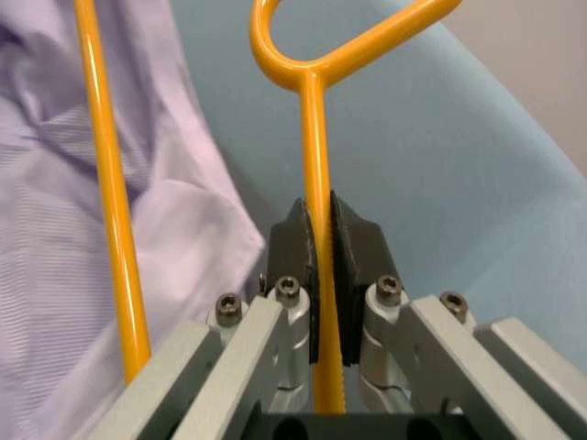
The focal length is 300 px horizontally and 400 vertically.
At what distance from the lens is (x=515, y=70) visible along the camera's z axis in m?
0.48

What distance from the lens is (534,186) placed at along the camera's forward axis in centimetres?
39.0

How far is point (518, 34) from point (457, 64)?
16.4 cm

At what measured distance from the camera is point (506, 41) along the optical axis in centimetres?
47.6

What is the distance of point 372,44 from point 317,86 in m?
0.03

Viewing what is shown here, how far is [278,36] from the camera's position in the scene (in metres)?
0.48

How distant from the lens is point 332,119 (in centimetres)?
47.9

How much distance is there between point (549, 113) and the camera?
467mm

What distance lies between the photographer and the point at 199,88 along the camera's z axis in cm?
54.4

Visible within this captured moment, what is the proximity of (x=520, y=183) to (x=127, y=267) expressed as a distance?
46.5 centimetres

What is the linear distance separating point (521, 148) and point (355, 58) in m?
0.36

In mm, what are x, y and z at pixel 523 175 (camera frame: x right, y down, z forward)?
(310, -48, 394)

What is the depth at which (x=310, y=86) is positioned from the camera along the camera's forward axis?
0.483 ft

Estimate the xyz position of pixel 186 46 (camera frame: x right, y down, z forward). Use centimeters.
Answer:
(-19.0, -24.3, 54.3)

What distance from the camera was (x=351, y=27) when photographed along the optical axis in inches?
17.02

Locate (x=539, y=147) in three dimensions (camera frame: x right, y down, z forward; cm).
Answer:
(32.6, -7.5, 38.7)
